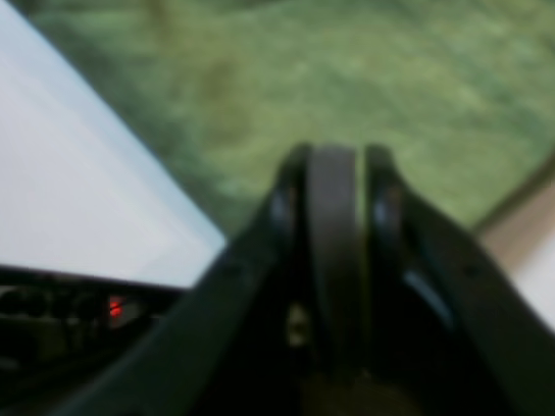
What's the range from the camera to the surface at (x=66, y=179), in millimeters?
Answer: 157 mm
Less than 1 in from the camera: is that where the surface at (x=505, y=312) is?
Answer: No
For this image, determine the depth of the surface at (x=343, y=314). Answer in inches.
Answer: 4 in
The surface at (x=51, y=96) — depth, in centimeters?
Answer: 16 cm
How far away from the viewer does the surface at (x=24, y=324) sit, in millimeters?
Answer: 910 mm
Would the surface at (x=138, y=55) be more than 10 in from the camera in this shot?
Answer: No
